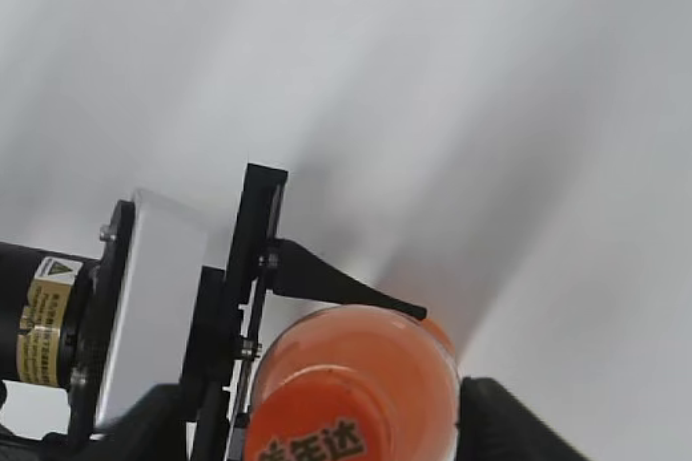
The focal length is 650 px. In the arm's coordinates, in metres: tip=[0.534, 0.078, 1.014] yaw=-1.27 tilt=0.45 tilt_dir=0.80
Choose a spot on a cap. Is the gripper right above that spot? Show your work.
Cap: pixel (316, 447)
Going straight down, the gripper lands at: (333, 419)
Gap right in the image: about -0.004 m
Gap up in the image: about -0.005 m
Image right, in the arm's axes = (cos(yaw), sin(yaw)) = (cos(-1.27), sin(-1.27)) = (0.296, -0.955)
Image up, in the arm's axes = (-sin(yaw), cos(yaw)) = (0.955, 0.296)
Move = gap right * image right + gap up * image up = -0.004 * (0.296, -0.955) + (-0.005) * (0.955, 0.296) = (-0.006, 0.002) m
New position = tip + move = (0.534, 0.078) + (-0.006, 0.002) = (0.528, 0.080) m
Length of the move = sqrt((-0.006)^2 + 0.002^2) = 0.006 m
Lined up (within 0.02 m)? 0.006 < 0.02, so yes
